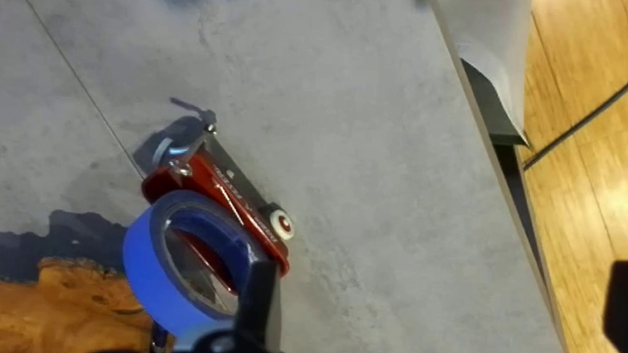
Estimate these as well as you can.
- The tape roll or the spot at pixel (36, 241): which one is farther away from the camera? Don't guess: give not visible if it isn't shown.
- the spot at pixel (36, 241)
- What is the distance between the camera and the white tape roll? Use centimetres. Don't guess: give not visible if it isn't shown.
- not visible
